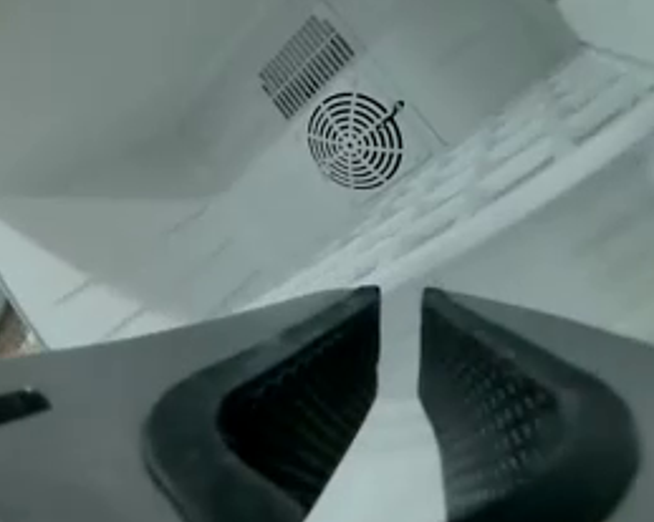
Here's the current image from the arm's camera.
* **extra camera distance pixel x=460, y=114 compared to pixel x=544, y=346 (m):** 0.157
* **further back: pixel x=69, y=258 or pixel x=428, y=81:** pixel x=69, y=258
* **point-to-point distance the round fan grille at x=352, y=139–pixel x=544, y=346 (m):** 0.231
